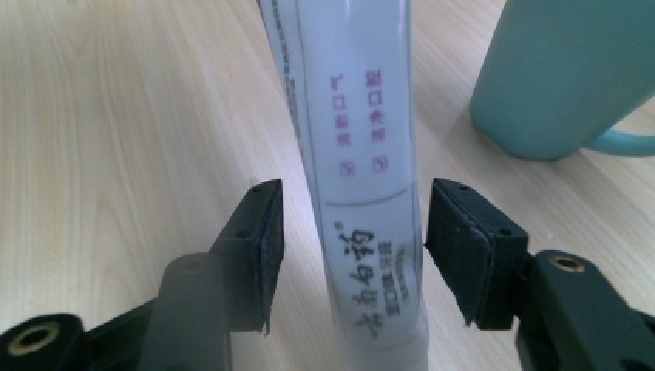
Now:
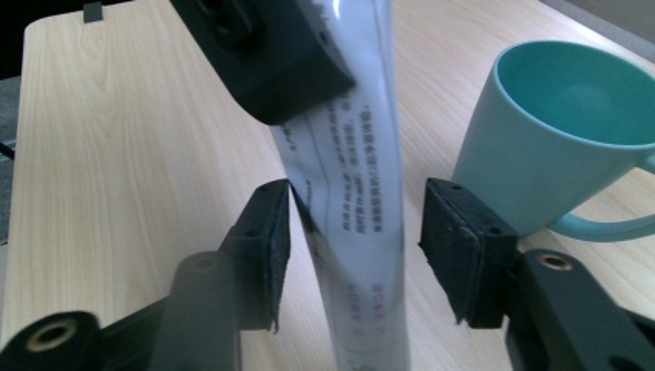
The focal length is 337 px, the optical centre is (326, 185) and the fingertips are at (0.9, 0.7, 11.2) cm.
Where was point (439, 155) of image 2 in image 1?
[457, 76]
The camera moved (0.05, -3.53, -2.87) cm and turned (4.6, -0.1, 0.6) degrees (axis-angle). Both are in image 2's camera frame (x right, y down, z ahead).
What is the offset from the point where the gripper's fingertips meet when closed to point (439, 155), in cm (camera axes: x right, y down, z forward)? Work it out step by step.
In image 1: (457, 76)
Lens distortion: small
With the camera's turn undone = (457, 76) rotated by (-4.6, 0.1, -0.6) degrees = (454, 104)
Parallax in y = 104 - 155 = -51 px
Pixels from centre = 104 - 185 = -81 px
Depth = (focal length * move down - pixels from centre * move ahead) / parallax = (337 * (-3.53) - (-81) * (-2.87)) / (-51) = (-1189.61 - 232.47) / (-51) = -1422.08 / (-51) = 27.9 cm
Right of the camera = (x - centre x) * depth / focal length = (439 - 326) * 27.9 / 337 = 9.4 cm
Down from the camera = (y - centre y) * depth / focal length = (155 - 185) * 27.9 / 337 = -2.5 cm
Offset = (right, down, depth) - fingertips = (9.4, -2.5, 27.9) - (0.9, 0.7, 11.2) = (8.5, -3.2, 16.7) cm
Would the fingertips close on that exact spot? no
